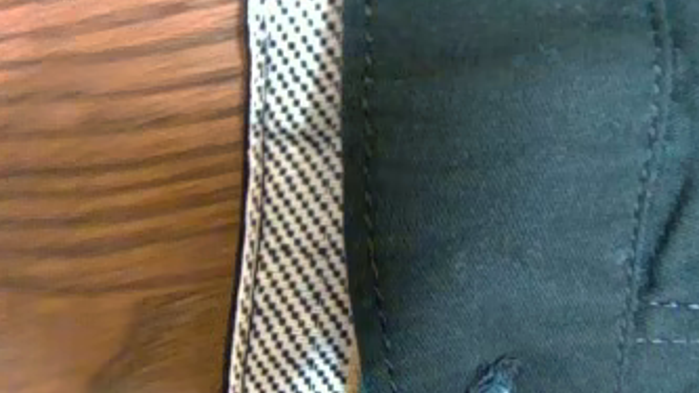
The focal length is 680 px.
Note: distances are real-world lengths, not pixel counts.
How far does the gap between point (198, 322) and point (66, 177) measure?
0.029m

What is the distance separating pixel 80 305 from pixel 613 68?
93 mm

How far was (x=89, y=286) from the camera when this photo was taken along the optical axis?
107 mm

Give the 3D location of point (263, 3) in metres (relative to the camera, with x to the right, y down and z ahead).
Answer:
(-0.012, -0.028, 0.105)

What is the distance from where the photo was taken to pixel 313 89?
108 millimetres

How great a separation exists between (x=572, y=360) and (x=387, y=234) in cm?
4.0

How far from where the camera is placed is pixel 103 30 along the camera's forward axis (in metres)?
0.104

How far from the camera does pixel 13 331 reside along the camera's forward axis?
10.8 cm

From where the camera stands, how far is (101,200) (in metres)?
0.106

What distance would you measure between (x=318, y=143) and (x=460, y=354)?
4.2 centimetres

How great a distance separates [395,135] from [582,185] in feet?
0.108

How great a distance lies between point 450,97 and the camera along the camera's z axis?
11.0 centimetres

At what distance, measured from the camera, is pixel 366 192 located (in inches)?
4.30

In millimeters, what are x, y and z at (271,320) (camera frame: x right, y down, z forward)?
(-12, 20, 109)

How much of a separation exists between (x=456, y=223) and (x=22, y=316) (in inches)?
2.72

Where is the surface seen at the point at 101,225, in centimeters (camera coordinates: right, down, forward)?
(-3.7, 0.5, 10.7)

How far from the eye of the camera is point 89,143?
105 millimetres

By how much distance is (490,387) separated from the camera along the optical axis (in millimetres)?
112
